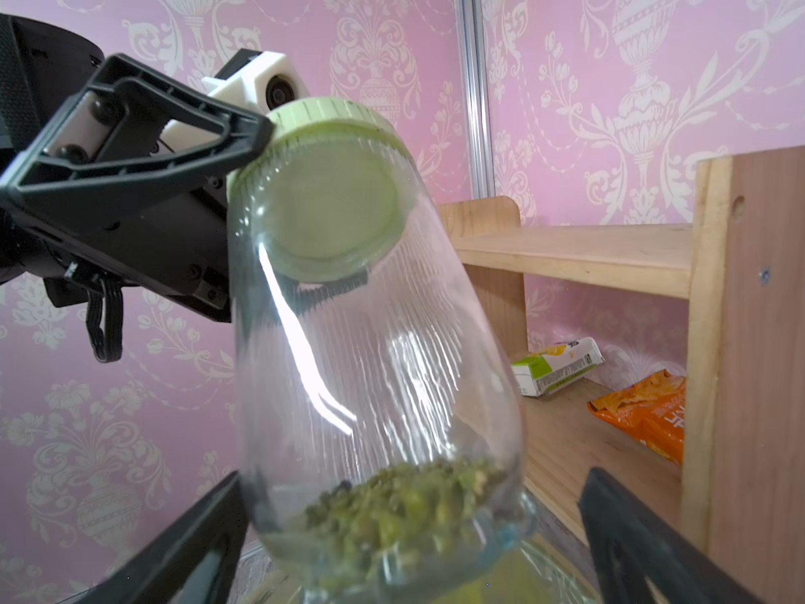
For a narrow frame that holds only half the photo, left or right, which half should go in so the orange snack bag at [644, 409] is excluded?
Left
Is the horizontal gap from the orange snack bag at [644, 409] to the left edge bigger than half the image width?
Yes
